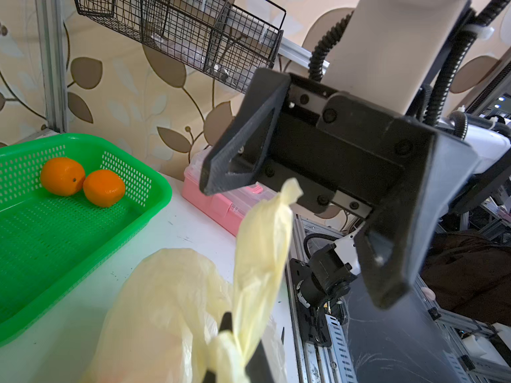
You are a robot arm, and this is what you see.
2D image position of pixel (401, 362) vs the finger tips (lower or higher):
lower
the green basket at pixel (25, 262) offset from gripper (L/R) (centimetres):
34.7 left
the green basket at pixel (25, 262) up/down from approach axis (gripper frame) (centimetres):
16.1 down
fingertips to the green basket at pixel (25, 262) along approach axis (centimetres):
21.3
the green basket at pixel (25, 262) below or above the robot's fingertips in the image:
above
